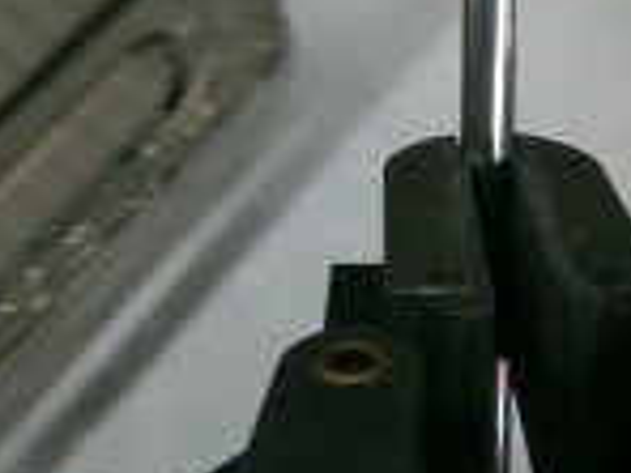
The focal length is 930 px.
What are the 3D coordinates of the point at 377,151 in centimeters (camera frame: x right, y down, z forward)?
(1.5, -2.0, 21.4)

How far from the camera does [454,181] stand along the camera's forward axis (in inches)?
3.75

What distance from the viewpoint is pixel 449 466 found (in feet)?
0.262

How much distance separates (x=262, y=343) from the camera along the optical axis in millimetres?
206

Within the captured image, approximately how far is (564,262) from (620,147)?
142 millimetres

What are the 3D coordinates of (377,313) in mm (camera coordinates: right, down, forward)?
(6, 7, 86)

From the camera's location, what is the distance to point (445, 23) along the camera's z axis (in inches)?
8.67

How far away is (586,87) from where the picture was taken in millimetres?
214

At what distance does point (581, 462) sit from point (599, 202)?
2.6 cm

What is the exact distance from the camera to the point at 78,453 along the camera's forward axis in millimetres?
203

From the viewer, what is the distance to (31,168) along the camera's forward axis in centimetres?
15.5

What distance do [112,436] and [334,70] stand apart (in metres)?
0.095

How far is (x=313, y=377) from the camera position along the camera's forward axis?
71mm

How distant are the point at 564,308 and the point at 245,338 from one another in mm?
135

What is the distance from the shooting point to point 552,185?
0.300 feet

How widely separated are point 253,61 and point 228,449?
0.083m

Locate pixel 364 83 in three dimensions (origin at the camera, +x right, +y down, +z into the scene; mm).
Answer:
(12, -37, 218)
